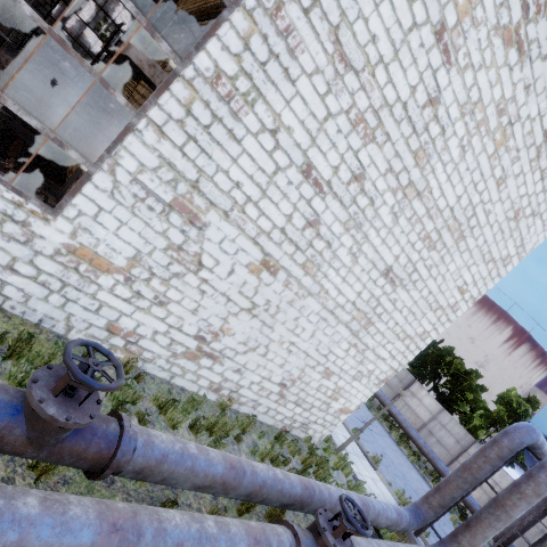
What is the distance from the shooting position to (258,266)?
24.9ft

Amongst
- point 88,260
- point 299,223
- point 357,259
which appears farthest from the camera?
point 357,259

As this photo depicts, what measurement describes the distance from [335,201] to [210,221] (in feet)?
8.68

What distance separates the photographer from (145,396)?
21.4ft

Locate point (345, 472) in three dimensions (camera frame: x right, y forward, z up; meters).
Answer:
(2.39, 11.84, -6.60)

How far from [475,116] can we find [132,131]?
695cm

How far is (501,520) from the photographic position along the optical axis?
29.3ft

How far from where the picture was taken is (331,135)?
22.4 feet

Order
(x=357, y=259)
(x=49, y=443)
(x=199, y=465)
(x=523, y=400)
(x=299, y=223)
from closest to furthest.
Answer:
(x=49, y=443) → (x=199, y=465) → (x=299, y=223) → (x=357, y=259) → (x=523, y=400)

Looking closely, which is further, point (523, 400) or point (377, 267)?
point (523, 400)

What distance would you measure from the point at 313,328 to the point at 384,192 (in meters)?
3.65

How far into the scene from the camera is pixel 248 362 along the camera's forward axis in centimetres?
890

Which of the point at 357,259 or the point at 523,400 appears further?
the point at 523,400

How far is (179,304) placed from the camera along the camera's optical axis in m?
7.27

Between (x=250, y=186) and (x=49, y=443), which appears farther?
(x=250, y=186)

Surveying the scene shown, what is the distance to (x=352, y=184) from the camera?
756 centimetres

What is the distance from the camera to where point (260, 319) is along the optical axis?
8.35 meters

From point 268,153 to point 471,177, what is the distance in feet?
17.3

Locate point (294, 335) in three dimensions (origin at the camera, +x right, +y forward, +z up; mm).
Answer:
(523, 9081, -1575)

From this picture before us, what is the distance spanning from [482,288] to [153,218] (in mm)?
10085

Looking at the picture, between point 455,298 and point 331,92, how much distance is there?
7513 millimetres

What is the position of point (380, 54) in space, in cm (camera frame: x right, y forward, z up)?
(182, 648, 373)

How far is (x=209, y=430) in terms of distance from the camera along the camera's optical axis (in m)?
7.69
